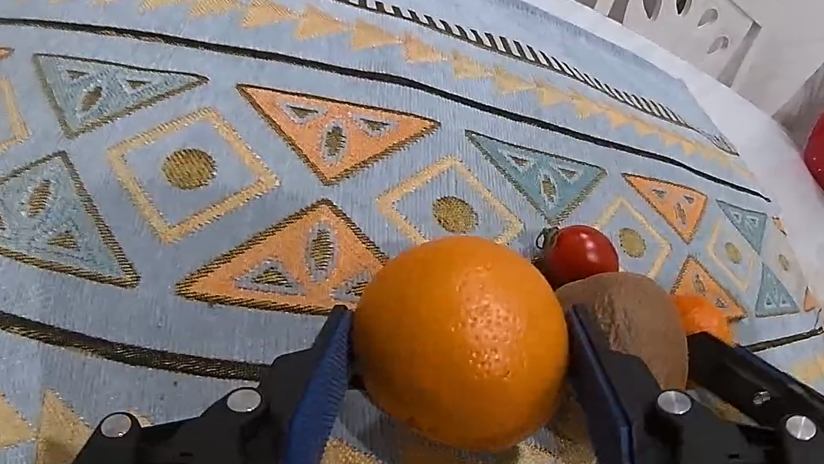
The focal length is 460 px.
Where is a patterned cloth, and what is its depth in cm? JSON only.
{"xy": [151, 136], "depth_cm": 13.3}
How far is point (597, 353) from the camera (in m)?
0.09
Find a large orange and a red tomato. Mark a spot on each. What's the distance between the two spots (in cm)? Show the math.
Large orange: at (458, 326), depth ≈ 9.4 cm
Red tomato: at (576, 252), depth ≈ 17.0 cm
Offset in the image plane ≈ 4.6 cm
Depth offset = 17.0 − 9.4 = 7.6 cm
Straight-line distance = √(offset in the image plane² + depth offset²) = √(4.6² + 7.6²) = 8.9 cm
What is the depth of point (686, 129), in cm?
33.9
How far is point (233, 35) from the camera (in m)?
0.18
